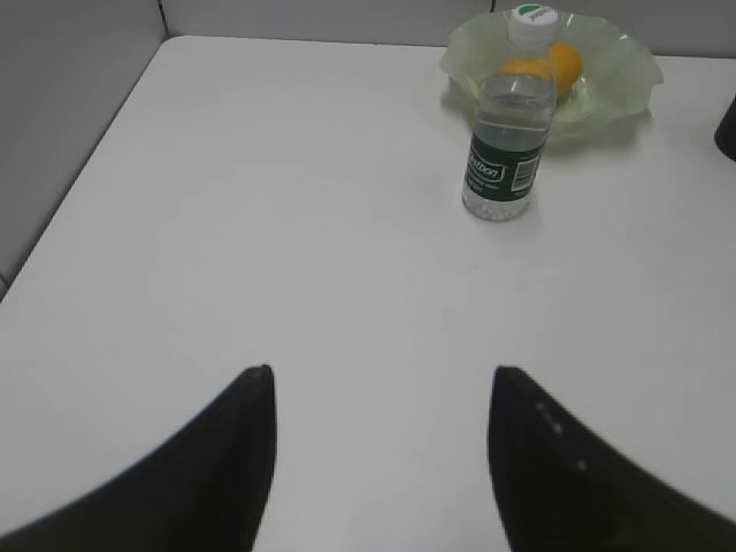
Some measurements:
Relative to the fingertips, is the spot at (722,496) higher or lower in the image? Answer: lower
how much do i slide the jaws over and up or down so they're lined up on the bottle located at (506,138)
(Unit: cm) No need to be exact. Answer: 10 centimeters to the right, 0 centimeters up
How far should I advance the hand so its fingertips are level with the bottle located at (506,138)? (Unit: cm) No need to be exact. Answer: around 33 centimeters
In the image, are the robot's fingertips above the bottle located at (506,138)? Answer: no
